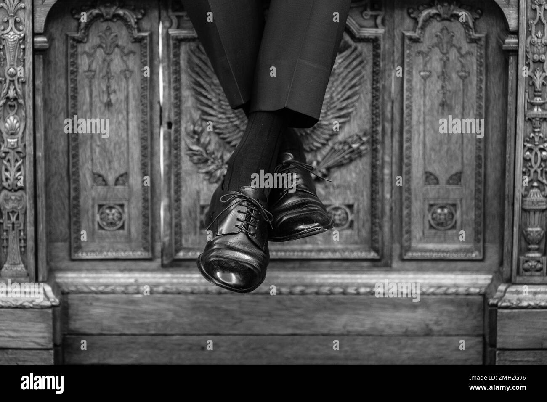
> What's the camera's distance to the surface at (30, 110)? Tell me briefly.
186 cm.
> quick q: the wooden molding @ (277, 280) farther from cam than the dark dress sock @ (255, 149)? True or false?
true
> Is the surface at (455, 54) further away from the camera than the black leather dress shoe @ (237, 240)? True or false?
true
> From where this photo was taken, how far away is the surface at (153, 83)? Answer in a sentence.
It's 192 cm away.
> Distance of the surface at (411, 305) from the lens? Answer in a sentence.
Its depth is about 192 cm.
